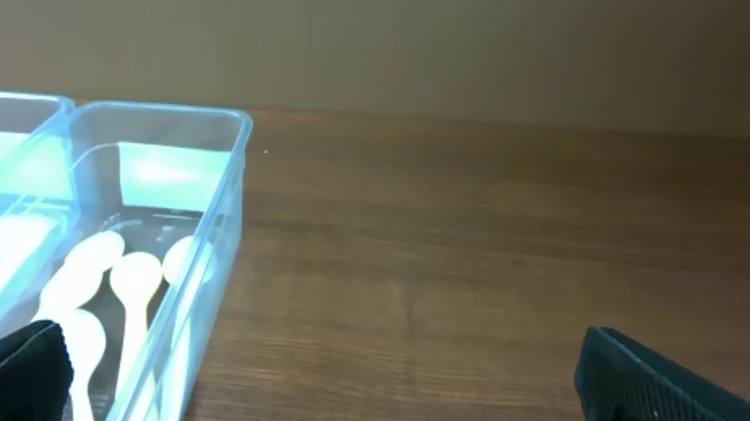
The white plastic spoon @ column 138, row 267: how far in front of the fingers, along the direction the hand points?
About 9.0 inches
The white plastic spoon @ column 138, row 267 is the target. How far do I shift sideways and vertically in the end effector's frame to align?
Left 5.1 inches, then down 5.9 inches
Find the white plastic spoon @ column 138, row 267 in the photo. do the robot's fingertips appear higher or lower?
Lower
